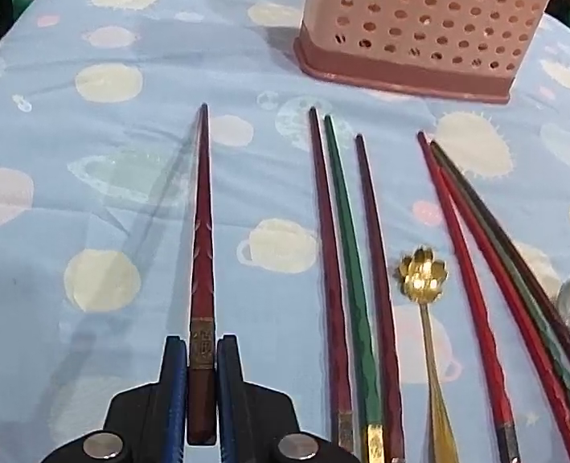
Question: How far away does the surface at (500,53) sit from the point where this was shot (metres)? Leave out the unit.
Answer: 0.346

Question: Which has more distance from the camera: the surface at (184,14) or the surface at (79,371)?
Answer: surface at (184,14)

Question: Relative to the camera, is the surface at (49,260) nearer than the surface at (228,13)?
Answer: yes

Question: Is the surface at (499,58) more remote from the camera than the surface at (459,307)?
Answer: yes

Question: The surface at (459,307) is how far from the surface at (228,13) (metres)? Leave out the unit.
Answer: 0.301

